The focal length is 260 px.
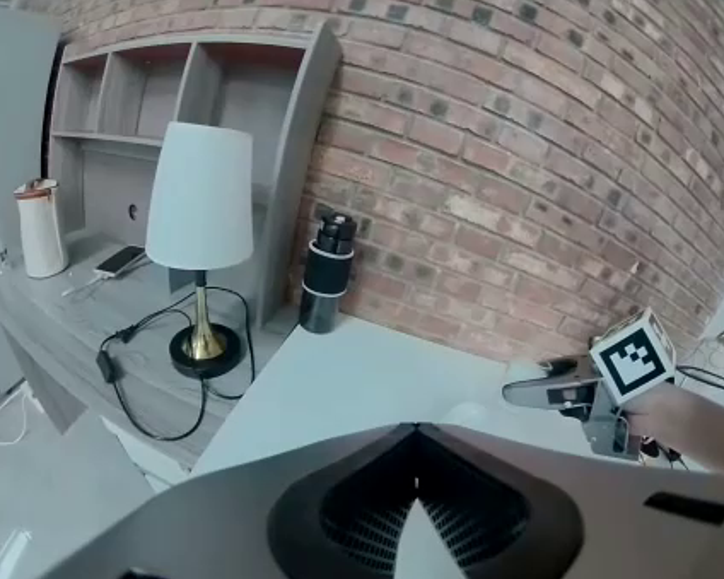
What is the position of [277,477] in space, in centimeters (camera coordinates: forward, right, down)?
(6.6, -2.7, 5.5)

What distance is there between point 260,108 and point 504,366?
881 millimetres

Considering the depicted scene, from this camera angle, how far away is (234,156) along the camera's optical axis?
30.9 cm

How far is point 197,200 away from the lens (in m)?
0.295

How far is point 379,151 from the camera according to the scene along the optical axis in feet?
1.662

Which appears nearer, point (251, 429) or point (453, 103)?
point (251, 429)

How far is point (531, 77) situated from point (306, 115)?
1.506 ft

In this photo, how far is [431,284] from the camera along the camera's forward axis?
1.951 feet

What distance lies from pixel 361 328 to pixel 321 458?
559mm

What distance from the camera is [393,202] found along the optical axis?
542 millimetres

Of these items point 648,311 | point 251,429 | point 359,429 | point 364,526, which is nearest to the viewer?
point 364,526

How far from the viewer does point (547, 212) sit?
0.469 m

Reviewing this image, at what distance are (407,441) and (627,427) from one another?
0.966ft

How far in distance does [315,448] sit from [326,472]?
19mm

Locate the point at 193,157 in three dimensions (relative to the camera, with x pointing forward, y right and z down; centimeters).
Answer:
(27.5, -20.5, -15.5)

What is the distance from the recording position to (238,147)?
0.308 meters

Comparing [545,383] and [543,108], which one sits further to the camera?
[543,108]

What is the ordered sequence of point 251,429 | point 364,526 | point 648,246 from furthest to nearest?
point 648,246, point 251,429, point 364,526

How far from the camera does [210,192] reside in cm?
30.2

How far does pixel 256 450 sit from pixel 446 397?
0.362 m

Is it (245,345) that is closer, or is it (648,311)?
(648,311)

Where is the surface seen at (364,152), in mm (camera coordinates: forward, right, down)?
(515, -2, -288)

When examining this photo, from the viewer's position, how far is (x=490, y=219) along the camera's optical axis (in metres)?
0.507
